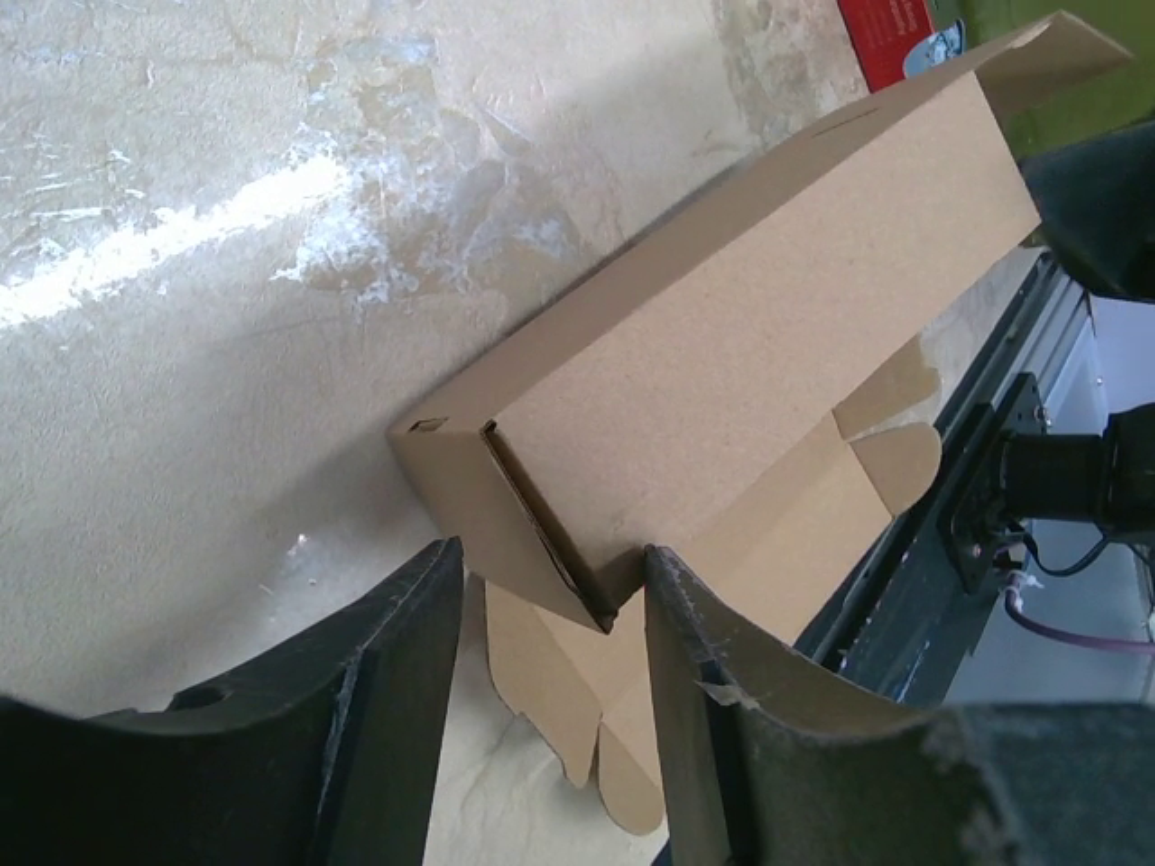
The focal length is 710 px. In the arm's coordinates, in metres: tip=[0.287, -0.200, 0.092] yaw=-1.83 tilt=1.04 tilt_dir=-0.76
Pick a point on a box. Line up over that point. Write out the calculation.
Box: pixel (688, 405)
Spot straight below the gripper: (550, 554)
Error right in the picture ≈ 0.025 m
Error up in the picture ≈ 0.031 m
Picture right, in the arm's axes = (cos(yaw), sin(yaw)) = (cos(-1.83), sin(-1.83)) = (-0.256, -0.967)
Picture up, in the arm's axes = (-sin(yaw), cos(yaw)) = (0.967, -0.256)
Move = error right * picture right + error up * picture up = 0.025 * (-0.256, -0.967) + 0.031 * (0.967, -0.256) = (0.024, -0.032) m
Goal = tip + move = (0.287, -0.200) + (0.024, -0.032) = (0.311, -0.232) m
Length of the move = sqrt(0.024^2 + (-0.032)^2) = 0.040 m
Lined up already (within 0.02 m)? 0.040 >= 0.02, so no
